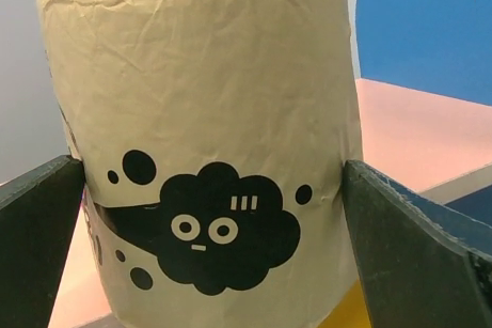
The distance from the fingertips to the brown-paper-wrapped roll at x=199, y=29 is 0.06 m.
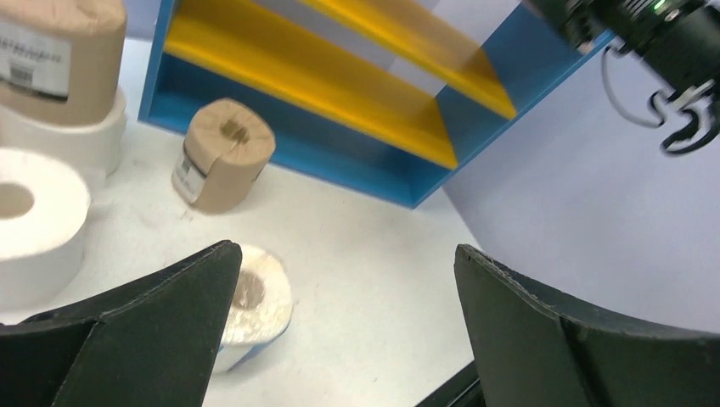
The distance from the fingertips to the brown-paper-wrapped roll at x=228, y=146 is 0.34 m.
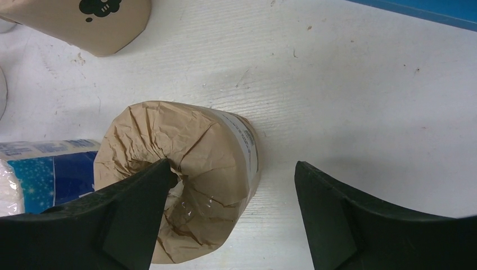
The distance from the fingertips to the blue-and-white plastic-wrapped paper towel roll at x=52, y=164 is 0.17 m.
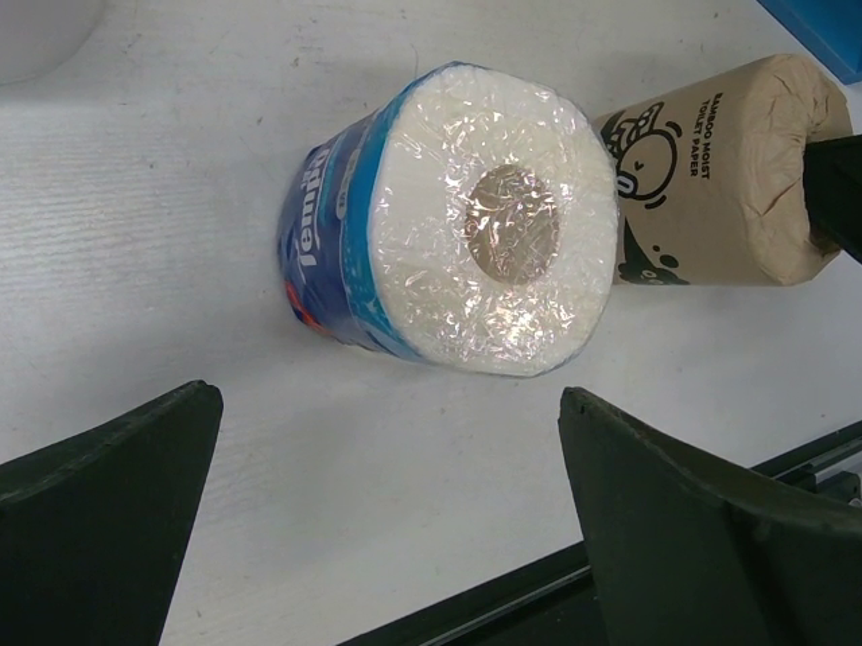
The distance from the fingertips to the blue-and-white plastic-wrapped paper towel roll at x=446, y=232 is 0.06 m.
